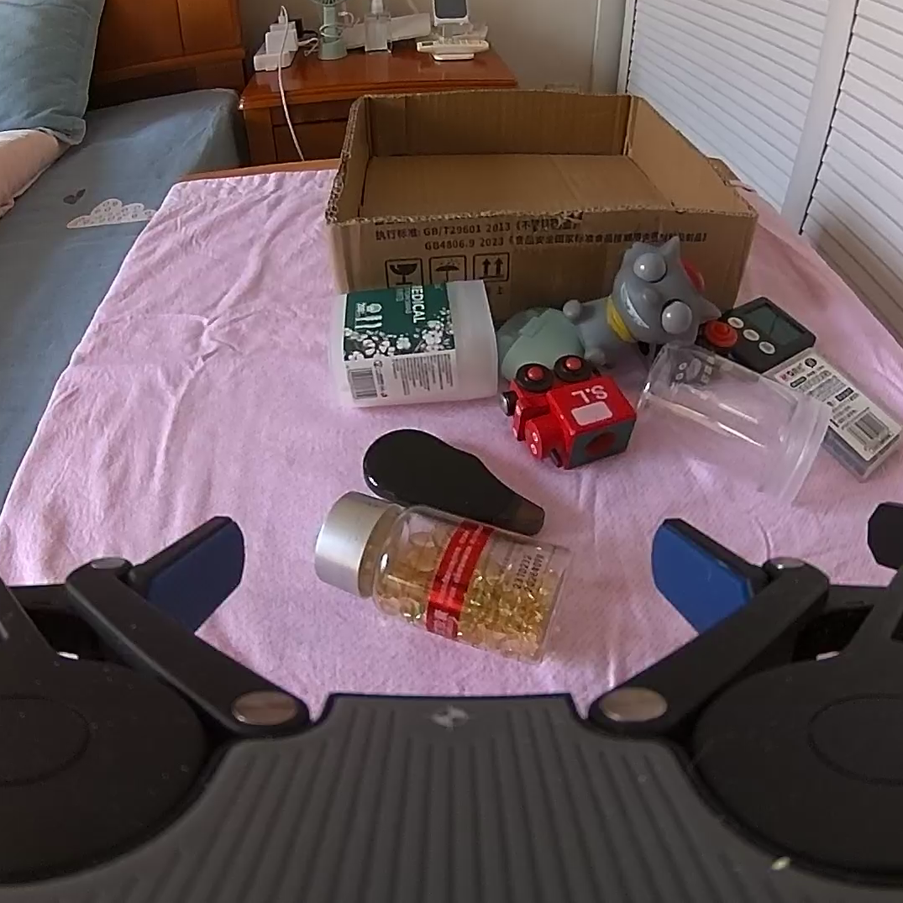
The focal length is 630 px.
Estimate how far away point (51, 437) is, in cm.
31.1
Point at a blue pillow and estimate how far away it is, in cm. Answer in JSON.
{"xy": [10, 63], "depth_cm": 77.6}
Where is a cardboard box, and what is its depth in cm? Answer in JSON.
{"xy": [528, 191], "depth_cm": 48.3}
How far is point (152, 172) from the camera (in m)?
0.782
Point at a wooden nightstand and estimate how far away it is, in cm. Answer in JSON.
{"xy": [318, 89], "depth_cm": 95.7}
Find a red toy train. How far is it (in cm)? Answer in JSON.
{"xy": [570, 415], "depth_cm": 28.5}
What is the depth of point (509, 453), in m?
0.304
